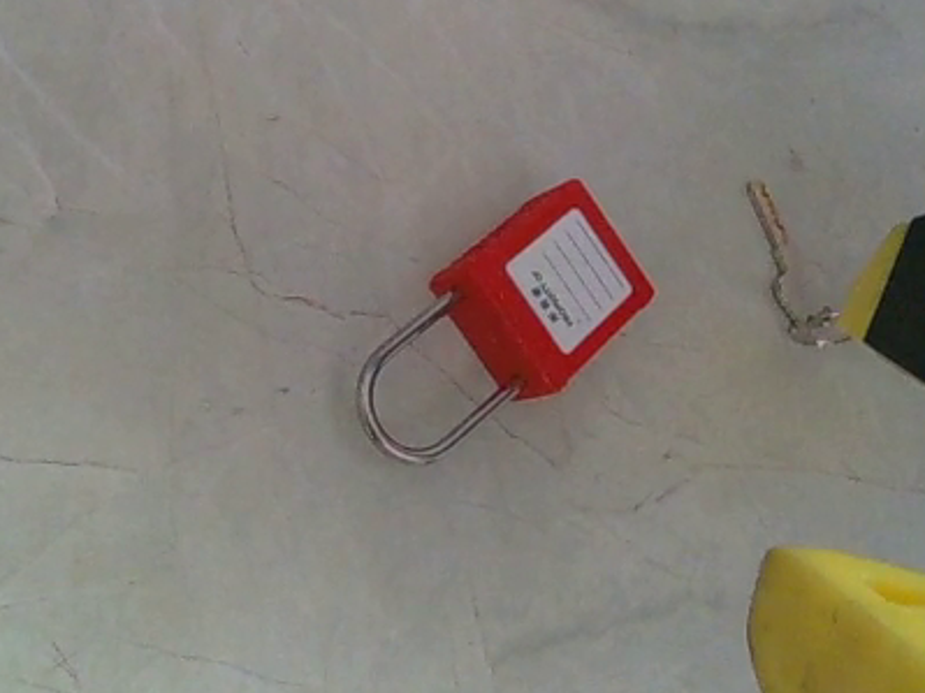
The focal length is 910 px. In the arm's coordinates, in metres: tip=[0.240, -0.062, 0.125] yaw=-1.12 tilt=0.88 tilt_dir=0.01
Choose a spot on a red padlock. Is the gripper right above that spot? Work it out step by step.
Red padlock: pixel (545, 288)
Spot straight below the gripper: (117, 577)
Gap right in the picture ≈ 0.094 m
Gap up in the picture ≈ 0.066 m
Picture right, in the arm's axes = (cos(yaw), sin(yaw)) = (cos(-1.12), sin(-1.12)) = (0.436, -0.900)
Picture up, in the arm's axes = (-sin(yaw), cos(yaw)) = (0.900, 0.436)
Move = gap right × picture right + gap up × picture up = 0.094 × (0.436, -0.900) + 0.066 × (0.900, 0.436) = (0.100, -0.056) m
Target = tip + move = (0.240, -0.062) + (0.100, -0.056) = (0.340, -0.118) m
Length of the move = √(0.100² + (-0.056)²) = 0.115 m
Lined up (within 0.02 m)? 0.115 ≥ 0.02, so no
